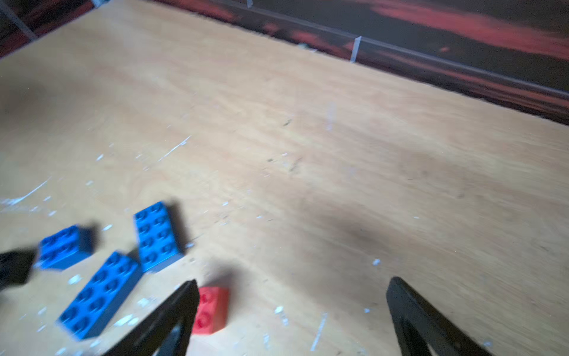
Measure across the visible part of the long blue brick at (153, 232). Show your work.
Real span ≈ 6.4 cm
Endpoints: (145, 208), (166, 266)
Span in the image = √((166 − 145)² + (266 − 208)²) = 62 px
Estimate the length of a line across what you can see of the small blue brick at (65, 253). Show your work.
Real span ≈ 3.5 cm
Endpoints: (56, 233), (71, 265)
Span in the image = √((71 − 56)² + (265 − 233)²) = 35 px
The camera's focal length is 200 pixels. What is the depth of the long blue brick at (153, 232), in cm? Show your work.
Distance = focal length × real span ÷ span in the image = 200 × 6.4 ÷ 62 = 20.6 cm
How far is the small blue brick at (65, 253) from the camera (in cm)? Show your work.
Distance = focal length × real span ÷ span in the image = 200 × 3.5 ÷ 35 = 20.0 cm
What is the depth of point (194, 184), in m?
0.26
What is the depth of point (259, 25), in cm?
42.1
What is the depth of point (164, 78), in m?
0.36
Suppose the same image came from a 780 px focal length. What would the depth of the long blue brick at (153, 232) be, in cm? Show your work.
Distance = focal length × real span ÷ span in the image = 780 × 6.4 ÷ 62 = 80.5 cm
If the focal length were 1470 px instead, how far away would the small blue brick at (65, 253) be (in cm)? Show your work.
Distance = focal length × real span ÷ span in the image = 1470 × 3.5 ÷ 35 = 147.0 cm
